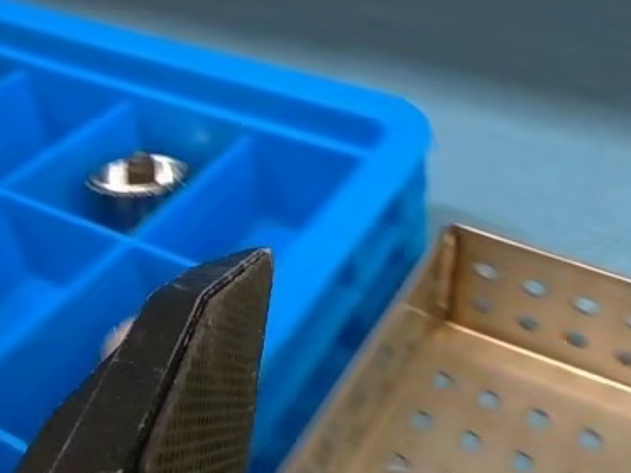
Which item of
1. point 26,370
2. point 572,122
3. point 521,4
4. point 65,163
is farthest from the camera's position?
point 521,4

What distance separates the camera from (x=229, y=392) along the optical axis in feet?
0.270

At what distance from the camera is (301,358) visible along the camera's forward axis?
169 millimetres

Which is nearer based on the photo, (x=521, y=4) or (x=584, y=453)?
(x=584, y=453)

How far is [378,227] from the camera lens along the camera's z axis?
0.181 meters

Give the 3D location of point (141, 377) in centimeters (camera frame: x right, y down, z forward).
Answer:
(-1.7, 1.4, 6.8)

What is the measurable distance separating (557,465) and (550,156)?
144 millimetres

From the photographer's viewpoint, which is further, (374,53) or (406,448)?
(374,53)

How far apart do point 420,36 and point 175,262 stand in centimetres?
24.6

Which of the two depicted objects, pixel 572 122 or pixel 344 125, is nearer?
pixel 344 125

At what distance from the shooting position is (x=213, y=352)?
3.07 inches

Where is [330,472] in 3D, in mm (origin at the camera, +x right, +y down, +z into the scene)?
(4, 60, 172)

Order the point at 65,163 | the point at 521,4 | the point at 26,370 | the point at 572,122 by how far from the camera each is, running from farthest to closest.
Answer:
the point at 521,4 → the point at 572,122 → the point at 65,163 → the point at 26,370

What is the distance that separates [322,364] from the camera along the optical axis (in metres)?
0.181

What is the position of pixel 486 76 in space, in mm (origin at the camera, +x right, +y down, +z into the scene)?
(88, -82, 332)

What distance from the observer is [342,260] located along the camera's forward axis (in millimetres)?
166

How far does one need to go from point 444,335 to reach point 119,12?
1.047ft

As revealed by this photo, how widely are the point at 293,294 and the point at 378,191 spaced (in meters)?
0.041

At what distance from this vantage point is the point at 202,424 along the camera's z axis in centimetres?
7.3

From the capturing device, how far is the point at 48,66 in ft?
0.824

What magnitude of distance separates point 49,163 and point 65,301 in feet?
0.215

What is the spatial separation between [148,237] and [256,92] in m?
0.058

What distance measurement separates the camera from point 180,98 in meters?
0.232
